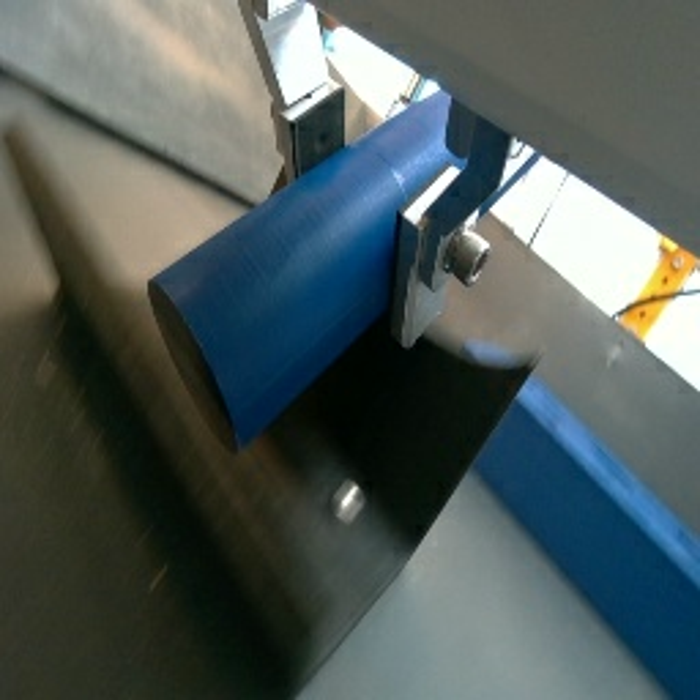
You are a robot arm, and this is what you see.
Q1. Depth reading at point column 608, row 671?
A1. 21.3 cm

Q2. Looking at this photo, what's the depth of point column 83, row 643?
A2. 7.7 cm

Q3. Determine whether point column 315, row 425 is located at a distance greater than 8.6 cm from the camera. Reply YES or NO.
A3. YES

Q4. Find the real distance, not the image one, between point column 77, row 520 and point column 315, row 425.
A4. 9.4 cm

Q5. When you look at this photo, can you tell me which of the two, point column 77, row 520 or point column 458, row 589, is positioned farther away from the camera that took it?
A5. point column 458, row 589

Q6. What's the camera depth reading for point column 184, row 121?
A6. 32.9 cm

Q7. I need to know: is point column 64, row 447 over 8 cm from the camera? Reply YES or NO.
A7. YES

